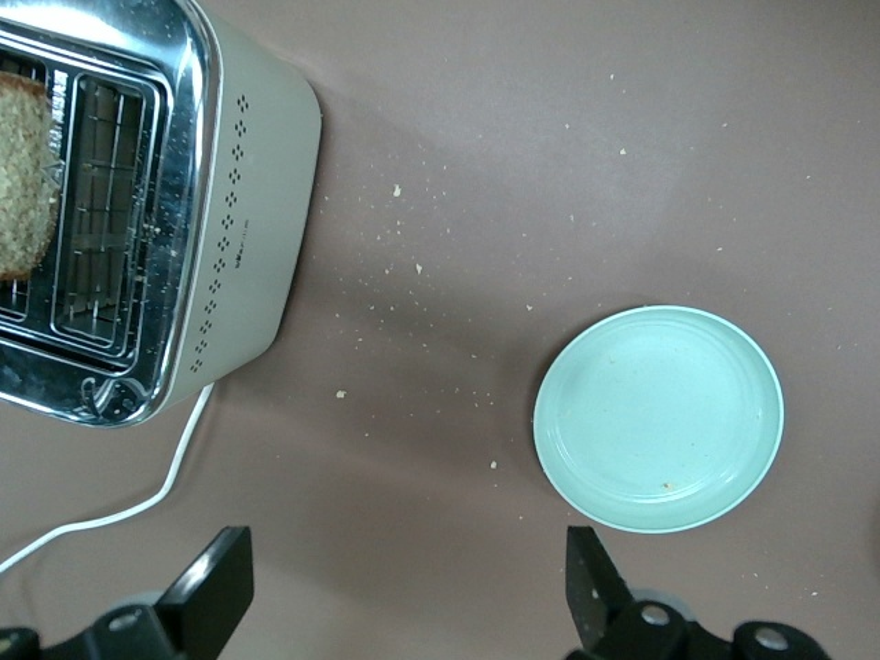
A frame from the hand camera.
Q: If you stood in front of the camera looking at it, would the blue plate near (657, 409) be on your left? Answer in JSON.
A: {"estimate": "yes"}
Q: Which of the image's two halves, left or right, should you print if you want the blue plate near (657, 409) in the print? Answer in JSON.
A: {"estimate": "right"}
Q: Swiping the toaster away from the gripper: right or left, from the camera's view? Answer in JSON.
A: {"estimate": "left"}
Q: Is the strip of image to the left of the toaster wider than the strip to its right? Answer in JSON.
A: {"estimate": "no"}
